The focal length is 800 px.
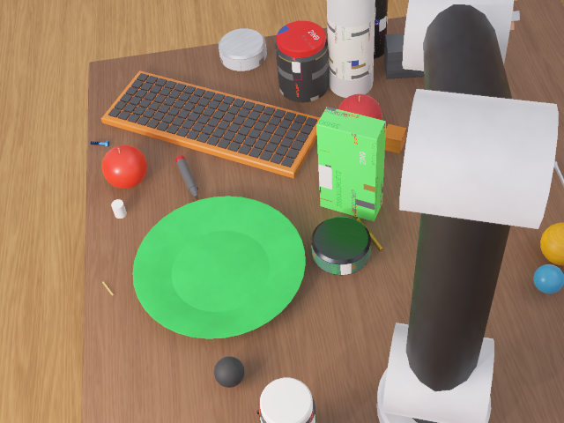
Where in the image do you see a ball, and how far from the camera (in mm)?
(548, 278), 1064 mm

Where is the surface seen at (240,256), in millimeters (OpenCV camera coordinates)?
(-61, 66, 1161)

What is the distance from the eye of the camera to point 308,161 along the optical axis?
1275 millimetres

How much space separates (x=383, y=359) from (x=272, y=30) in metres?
1.63

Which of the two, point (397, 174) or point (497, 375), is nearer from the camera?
point (497, 375)

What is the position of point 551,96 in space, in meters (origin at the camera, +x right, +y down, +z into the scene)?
(0.450, -0.192, 1.330)

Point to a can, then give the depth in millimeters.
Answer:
[242,49], 1405 millimeters

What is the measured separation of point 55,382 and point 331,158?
97.1cm

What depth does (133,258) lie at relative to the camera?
117.7 cm

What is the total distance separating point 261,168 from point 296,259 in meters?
0.20

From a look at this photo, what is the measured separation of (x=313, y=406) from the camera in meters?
0.91

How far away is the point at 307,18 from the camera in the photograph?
98.44 inches

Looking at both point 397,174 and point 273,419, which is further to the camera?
point 397,174

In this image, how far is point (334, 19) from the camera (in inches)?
49.07

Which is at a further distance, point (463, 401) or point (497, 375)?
point (497, 375)

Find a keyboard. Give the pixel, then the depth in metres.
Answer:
(215, 122), 1.320 metres

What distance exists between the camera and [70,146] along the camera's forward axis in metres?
2.22

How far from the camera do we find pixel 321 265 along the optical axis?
1131 mm

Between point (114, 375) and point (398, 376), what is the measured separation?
0.40 meters

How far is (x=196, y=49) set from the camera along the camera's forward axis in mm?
1469
